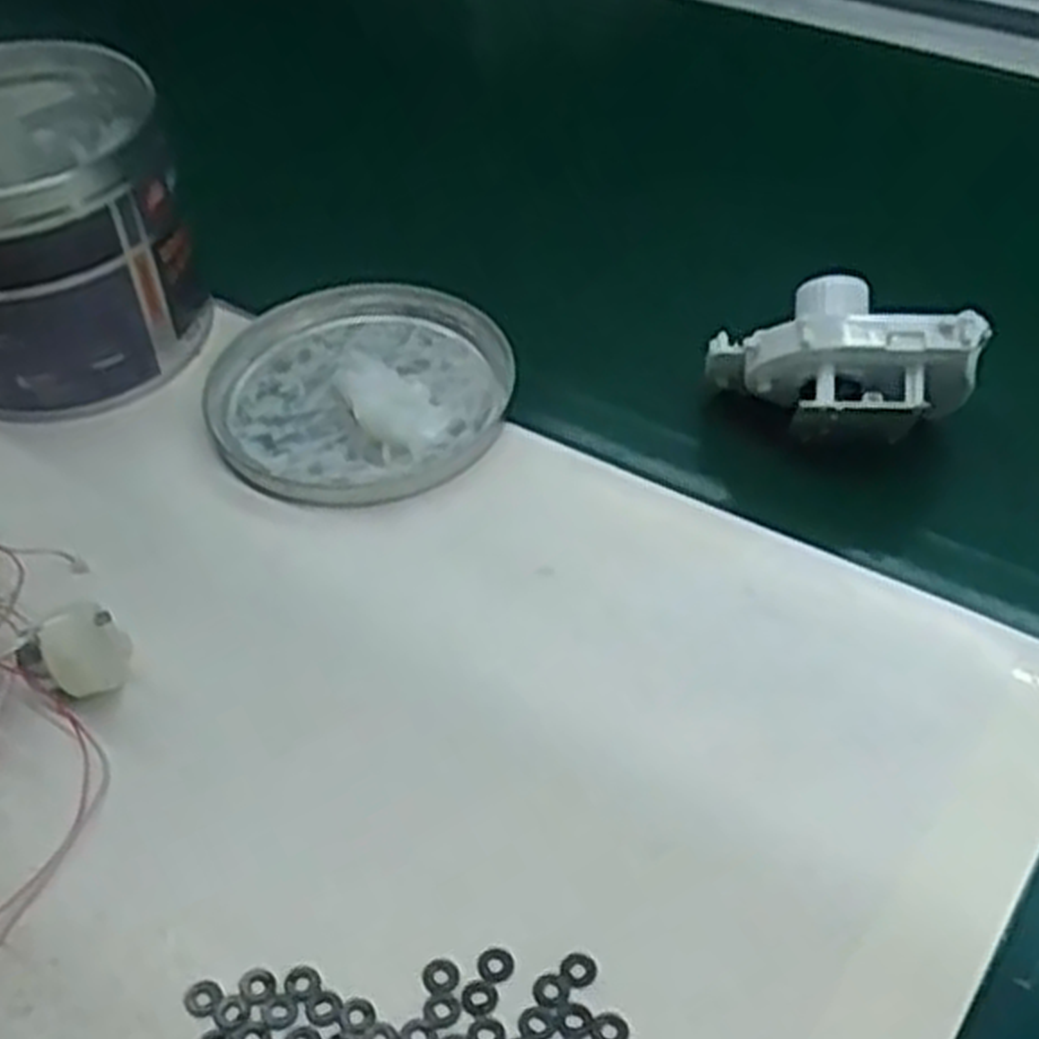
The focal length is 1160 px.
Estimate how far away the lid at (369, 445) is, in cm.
50.2
